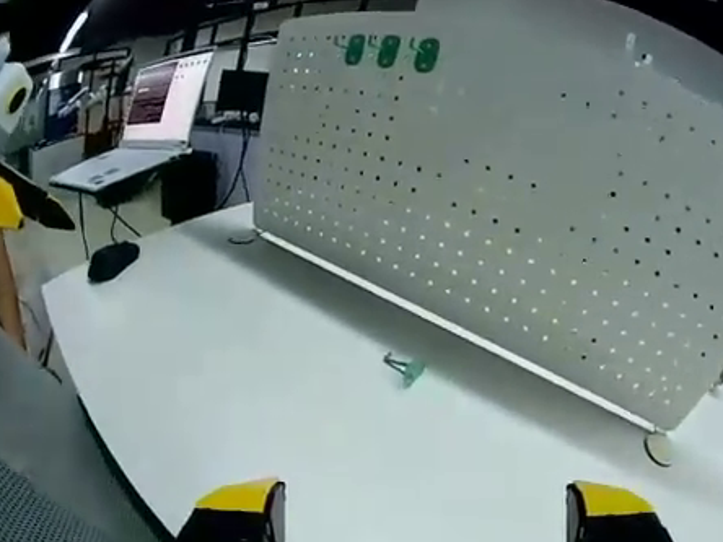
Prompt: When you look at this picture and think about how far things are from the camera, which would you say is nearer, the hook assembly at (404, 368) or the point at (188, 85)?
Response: It's the hook assembly at (404, 368).

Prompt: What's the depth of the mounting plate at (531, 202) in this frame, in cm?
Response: Roughly 31.7 cm from the viewpoint.

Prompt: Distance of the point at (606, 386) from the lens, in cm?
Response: Roughly 31.1 cm.

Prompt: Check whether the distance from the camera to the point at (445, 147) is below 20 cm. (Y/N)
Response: N

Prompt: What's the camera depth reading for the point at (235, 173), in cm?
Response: It's 241.1 cm away.

